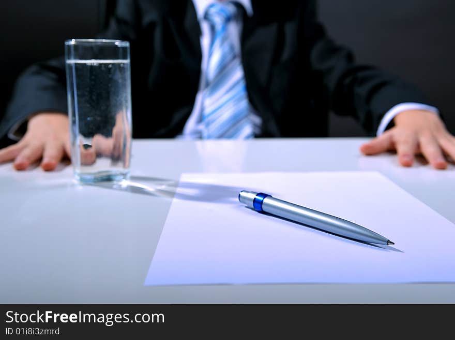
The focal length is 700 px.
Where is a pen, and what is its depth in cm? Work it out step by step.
Pixel: (309, 216)
Edge pixels: (238, 195), (393, 243)
Apparent span = √((393 − 238)² + (243 − 195)²) = 162 px
Actual span ≈ 13.0 cm
Depth = focal length × actual span ÷ apparent span = 700 × 13.0 ÷ 162 = 56.2 cm
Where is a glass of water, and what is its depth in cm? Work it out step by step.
Pixel: (99, 108)
Edge pixels: (95, 39), (102, 181)
Apparent span = √((102 − 95)² + (181 − 39)²) = 142 px
Actual span ≈ 13.6 cm
Depth = focal length × actual span ÷ apparent span = 700 × 13.6 ÷ 142 = 67.0 cm
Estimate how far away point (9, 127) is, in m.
0.869
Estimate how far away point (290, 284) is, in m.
0.486
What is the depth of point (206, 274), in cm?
49.7
